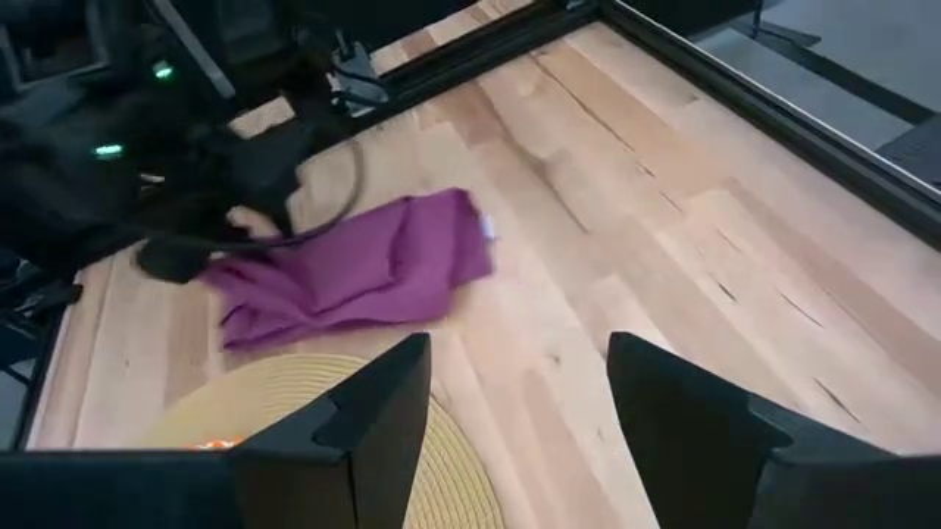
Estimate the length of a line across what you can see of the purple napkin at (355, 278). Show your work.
True size ~ 25.5 cm
Edge pixels: (220, 324), (484, 236)
Size in the image = sqrt((484 - 220)**2 + (324 - 236)**2) = 278 px
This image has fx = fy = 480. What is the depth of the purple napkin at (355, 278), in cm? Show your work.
Depth = focal length * true size / size in the image = 480 * 25.5 / 278 = 44.0 cm
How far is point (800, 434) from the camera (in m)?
0.06
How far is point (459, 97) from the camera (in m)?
0.57
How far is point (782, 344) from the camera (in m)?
0.30
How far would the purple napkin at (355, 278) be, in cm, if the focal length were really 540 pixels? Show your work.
Depth = focal length * true size / size in the image = 540 * 25.5 / 278 = 49.5 cm
